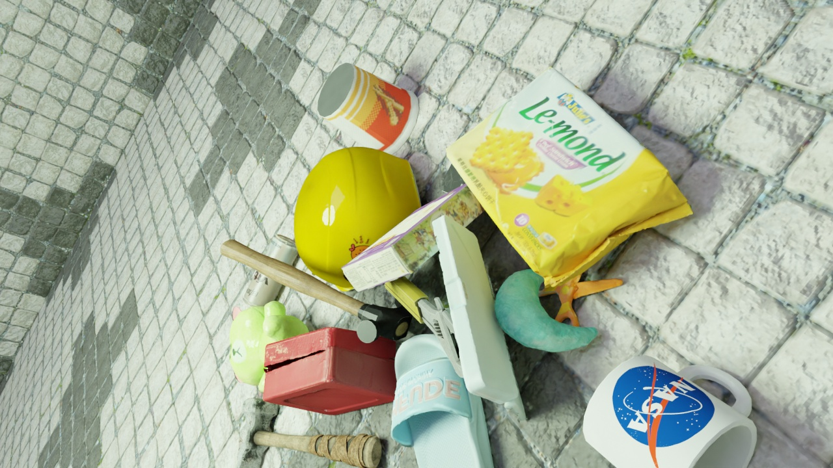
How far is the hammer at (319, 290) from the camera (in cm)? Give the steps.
Opposite edges: (220, 252), (408, 328)
Physical size across the line of sight ≈ 27.7 cm
Apparent size = √((408 - 220)² + (328 - 252)²) = 203 px
Focal length ≈ 600 px
Distance = focal length × physical size / apparent size = 600 × 27.7 / 203 = 81.9 cm
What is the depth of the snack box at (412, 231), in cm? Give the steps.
Opposite edges: (353, 288), (473, 195)
Physical size across the line of sight ≈ 18.8 cm
Apparent size = √((473 - 353)² + (288 - 195)²) = 152 px
Distance = focal length × physical size / apparent size = 600 × 18.8 / 152 = 74.2 cm
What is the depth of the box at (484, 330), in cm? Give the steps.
Opposite edges: (445, 215), (496, 403)
Physical size across the line of sight ≈ 20.4 cm
Apparent size = √((496 - 445)² + (403 - 215)²) = 195 px
Distance = focal length × physical size / apparent size = 600 × 20.4 / 195 = 62.8 cm
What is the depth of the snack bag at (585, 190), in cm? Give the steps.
Opposite edges: (508, 100), (621, 243)
Physical size across the line of sight ≈ 19.3 cm
Apparent size = √((621 - 508)² + (243 - 100)²) = 182 px
Distance = focal length × physical size / apparent size = 600 × 19.3 / 182 = 63.6 cm
